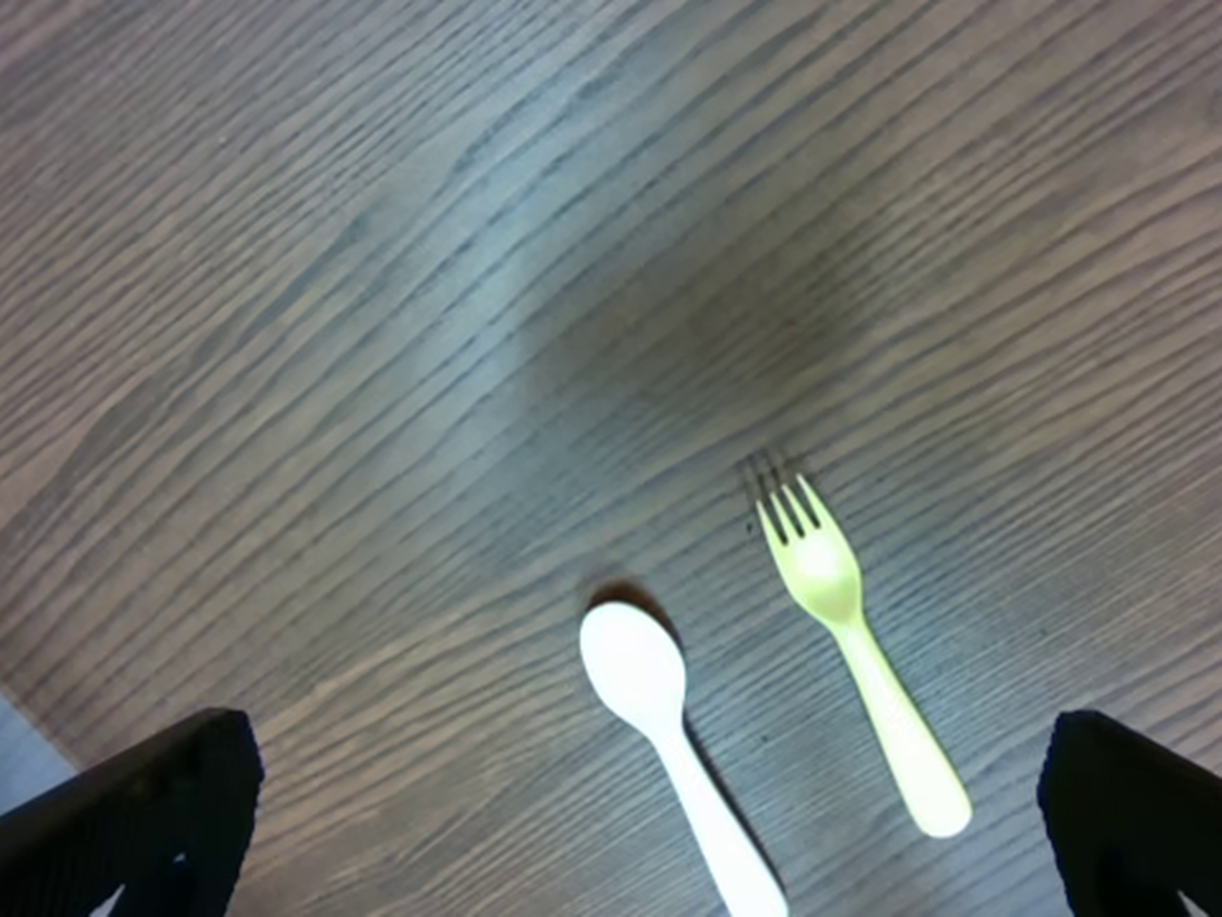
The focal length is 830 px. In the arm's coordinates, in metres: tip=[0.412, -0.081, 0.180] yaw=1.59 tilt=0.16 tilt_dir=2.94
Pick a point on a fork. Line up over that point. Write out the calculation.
Fork: pixel (805, 536)
Where the gripper would land: (620, 409)
Gap right in the picture ≈ 0.062 m
Gap up in the picture ≈ -0.042 m
Picture right, in the arm's axes = (cos(yaw), sin(yaw)) = (cos(1.59), sin(1.59)) = (-0.019, 1.000)
Picture up, in the arm's axes = (-sin(yaw), cos(yaw)) = (-1.000, -0.019)
Move = gap right · picture right + gap up · picture up = 0.062 · (-0.019, 1.000) + (-0.042) · (-1.000, -0.019) = (0.041, 0.063) m
Target = tip + move = (0.412, -0.081) + (0.041, 0.063) = (0.453, -0.018) m
Length of the move = √(0.041² + 0.063²) = 0.075 m
Lined up already (within 0.02 m)? 0.075 ≥ 0.02, so no
